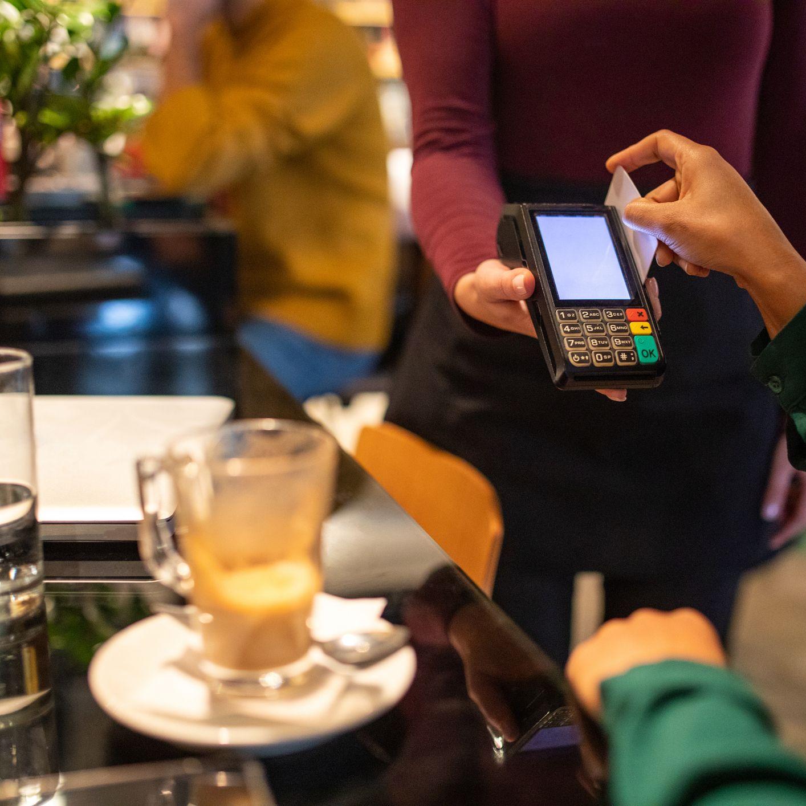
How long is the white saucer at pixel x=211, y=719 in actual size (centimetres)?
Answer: around 12.5 cm
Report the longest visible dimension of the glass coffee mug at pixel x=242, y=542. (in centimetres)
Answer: I'd guess 11.3 cm.
